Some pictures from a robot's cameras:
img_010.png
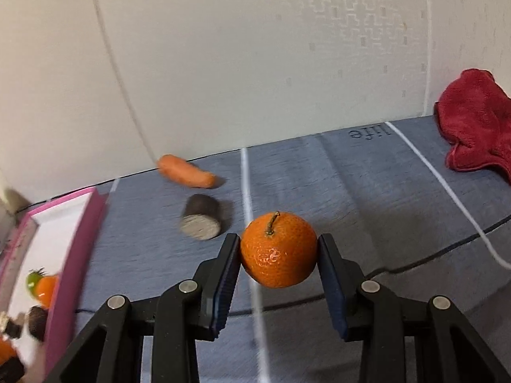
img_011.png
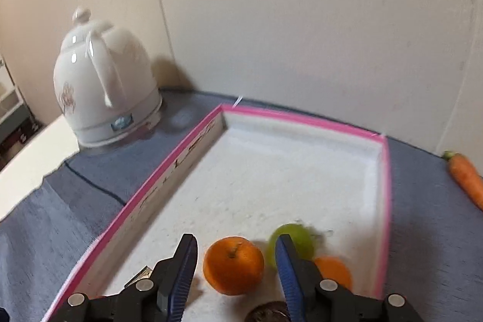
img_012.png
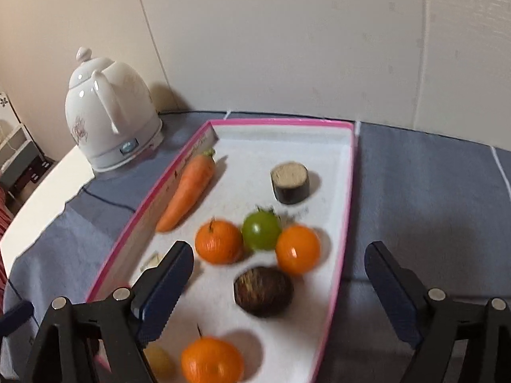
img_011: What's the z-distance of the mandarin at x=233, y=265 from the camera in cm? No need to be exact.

13

